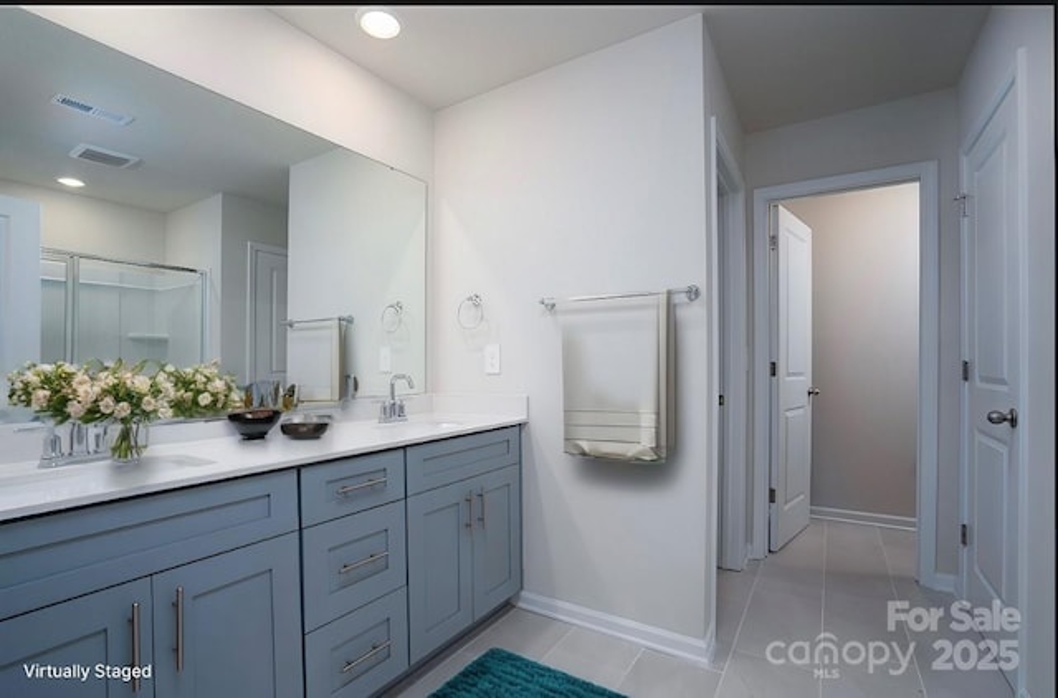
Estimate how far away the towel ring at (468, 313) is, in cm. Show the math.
Endpoints: (471, 293), (471, 329)
True size ≈ 17.2 cm
Size in the image = 329 - 293 = 36 px
Focal length ≈ 550 px
Depth = focal length * true size / size in the image = 550 * 17.2 / 36 = 262.8 cm
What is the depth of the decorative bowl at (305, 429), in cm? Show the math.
Endpoints: (279, 427), (329, 426)
True size ≈ 17.7 cm
Size in the image = sqrt((329 - 279)^2 + (427 - 426)^2) = 50 px
Depth = focal length * true size / size in the image = 550 * 17.7 / 50 = 194.7 cm
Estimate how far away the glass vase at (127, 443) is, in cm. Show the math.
Endpoints: (129, 422), (129, 463)
True size ≈ 11.1 cm
Size in the image = 463 - 422 = 41 px
Depth = focal length * true size / size in the image = 550 * 11.1 / 41 = 148.9 cm
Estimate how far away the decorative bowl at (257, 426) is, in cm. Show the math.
Endpoints: (226, 418), (281, 413)
True size ≈ 18.8 cm
Size in the image = sqrt((281 - 226)^2 + (418 - 413)^2) = 55 px
Depth = focal length * true size / size in the image = 550 * 18.8 / 55 = 188.0 cm
